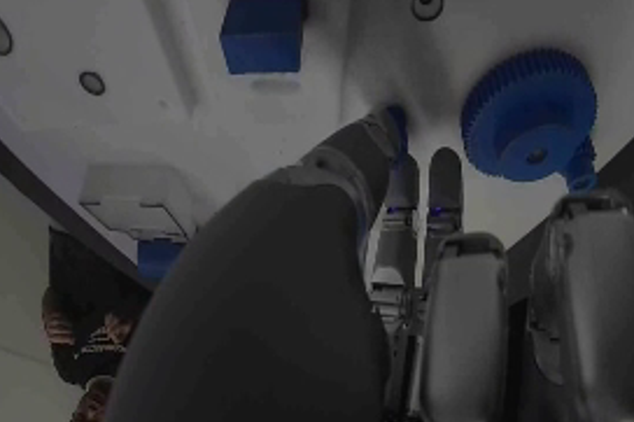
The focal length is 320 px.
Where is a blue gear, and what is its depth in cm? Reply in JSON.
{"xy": [525, 115], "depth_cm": 10.6}
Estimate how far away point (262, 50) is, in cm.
7.9
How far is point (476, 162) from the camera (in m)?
0.137
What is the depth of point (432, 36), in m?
0.102
